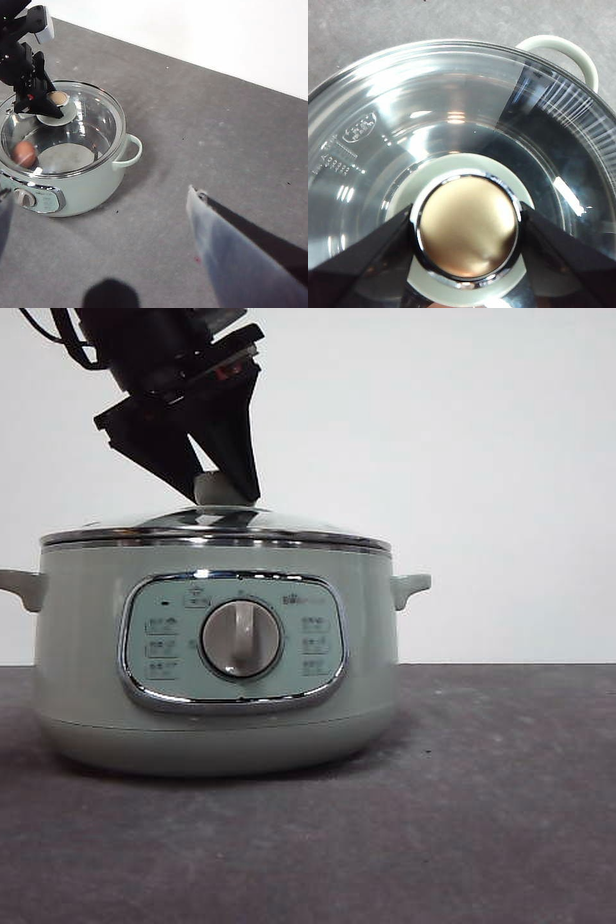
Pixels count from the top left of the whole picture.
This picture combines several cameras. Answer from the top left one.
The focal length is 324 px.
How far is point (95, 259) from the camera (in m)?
0.544
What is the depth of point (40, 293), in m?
0.507
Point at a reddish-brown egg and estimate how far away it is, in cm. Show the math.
Location: (24, 154)
Edge pixels: (16, 145), (34, 164)
Apparent size = sqrt((34 - 16)^2 + (164 - 145)^2) = 26 px
Physical size ≈ 4.9 cm
Depth = focal length * physical size / apparent size = 324 * 4.9 / 26 = 61.1 cm
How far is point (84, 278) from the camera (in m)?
0.523
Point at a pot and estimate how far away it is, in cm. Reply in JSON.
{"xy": [86, 185], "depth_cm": 52.1}
